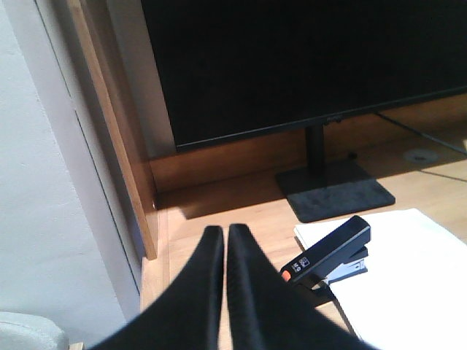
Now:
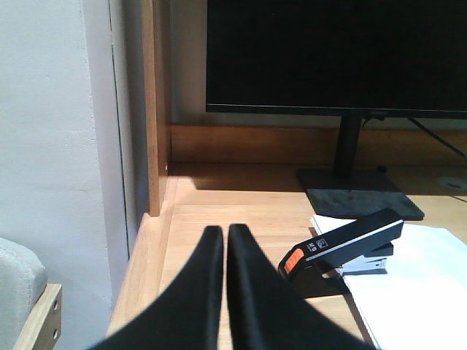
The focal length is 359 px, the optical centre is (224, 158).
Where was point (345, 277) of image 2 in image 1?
[331, 285]
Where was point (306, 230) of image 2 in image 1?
[292, 240]
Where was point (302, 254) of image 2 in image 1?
[289, 276]
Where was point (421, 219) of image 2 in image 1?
[393, 202]
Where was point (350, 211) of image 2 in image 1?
[328, 210]
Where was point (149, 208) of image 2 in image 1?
[146, 253]
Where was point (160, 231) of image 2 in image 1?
[160, 275]
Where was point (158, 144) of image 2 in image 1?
[140, 193]
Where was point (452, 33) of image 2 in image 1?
[384, 31]
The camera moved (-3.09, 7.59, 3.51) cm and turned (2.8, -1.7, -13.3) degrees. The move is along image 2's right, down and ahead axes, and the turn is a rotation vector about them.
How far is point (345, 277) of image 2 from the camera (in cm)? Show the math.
In image 1: (331, 285)
Lens distortion: small
Without the rotation = (331, 285) rotated by (-2.8, 1.7, 13.3) degrees = (310, 329)
Disparity in y = 329 - 277 = 52 px
Pixels from centre = 329 - 158 = 171 px
Depth = (focal length * move down - pixels from centre * move ahead) / disparity = (359 * 7.59 - 171 * 3.51) / 52 = (2724.81 - 600.21) / 52 = 2124.6 / 52 = 40.9 cm
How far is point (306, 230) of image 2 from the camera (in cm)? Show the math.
In image 1: (292, 240)
Lens distortion: small
Without the rotation = (292, 240) rotated by (-2.8, 1.7, 13.3) degrees = (281, 274)
Disparity in y = 274 - 230 = 44 px
Pixels from centre = 274 - 158 = 116 px
Depth = (focal length * move down - pixels from centre * move ahead) / disparity = (359 * 7.59 - 116 * 3.51) / 44 = (2724.81 - 407.16) / 44 = 2317.65 / 44 = 52.7 cm
